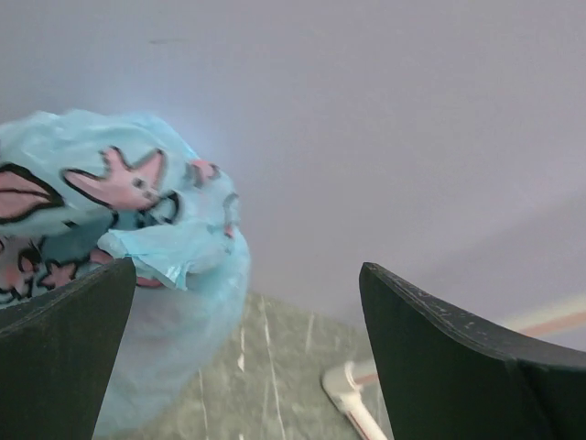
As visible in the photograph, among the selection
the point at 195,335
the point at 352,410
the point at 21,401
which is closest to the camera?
the point at 21,401

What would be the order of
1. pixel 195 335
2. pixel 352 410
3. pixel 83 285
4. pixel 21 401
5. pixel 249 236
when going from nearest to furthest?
pixel 21 401, pixel 83 285, pixel 195 335, pixel 249 236, pixel 352 410

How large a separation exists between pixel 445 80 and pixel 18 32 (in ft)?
0.917

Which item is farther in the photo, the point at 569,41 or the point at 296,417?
the point at 296,417

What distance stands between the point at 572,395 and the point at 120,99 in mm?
285

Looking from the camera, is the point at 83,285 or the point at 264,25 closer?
the point at 83,285

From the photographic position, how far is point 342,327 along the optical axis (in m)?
0.587

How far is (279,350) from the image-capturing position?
1.558 ft

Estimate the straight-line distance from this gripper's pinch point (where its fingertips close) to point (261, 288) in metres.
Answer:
0.349

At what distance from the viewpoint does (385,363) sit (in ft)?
0.402

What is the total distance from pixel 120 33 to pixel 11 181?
0.110 metres

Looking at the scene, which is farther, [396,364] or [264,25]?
[264,25]

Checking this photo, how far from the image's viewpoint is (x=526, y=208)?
16.26 inches

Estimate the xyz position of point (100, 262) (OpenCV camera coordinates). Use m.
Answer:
(-0.133, 0.029, 0.261)

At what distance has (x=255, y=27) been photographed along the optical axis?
0.239m

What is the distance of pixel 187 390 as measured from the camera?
14.36 inches

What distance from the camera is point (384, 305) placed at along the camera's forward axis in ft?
0.407

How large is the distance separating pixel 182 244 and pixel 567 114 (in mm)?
310

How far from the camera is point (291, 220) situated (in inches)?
15.49

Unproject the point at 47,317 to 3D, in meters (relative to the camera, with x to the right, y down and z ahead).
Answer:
(-0.057, 0.022, 0.086)

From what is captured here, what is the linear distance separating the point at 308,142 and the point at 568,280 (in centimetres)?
43.6

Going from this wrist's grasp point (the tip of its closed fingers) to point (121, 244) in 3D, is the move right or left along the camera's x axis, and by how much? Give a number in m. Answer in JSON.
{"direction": "left", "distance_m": 0.066}

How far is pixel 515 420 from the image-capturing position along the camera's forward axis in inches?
2.47

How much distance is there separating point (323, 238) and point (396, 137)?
0.460ft

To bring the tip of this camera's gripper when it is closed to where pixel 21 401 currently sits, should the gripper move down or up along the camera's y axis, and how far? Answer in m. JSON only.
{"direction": "down", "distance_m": 0.019}

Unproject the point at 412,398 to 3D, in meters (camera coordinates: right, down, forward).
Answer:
(0.030, 0.045, 0.101)

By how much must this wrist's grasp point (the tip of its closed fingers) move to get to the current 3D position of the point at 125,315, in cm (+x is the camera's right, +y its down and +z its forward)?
(-4.3, 1.6, -0.9)
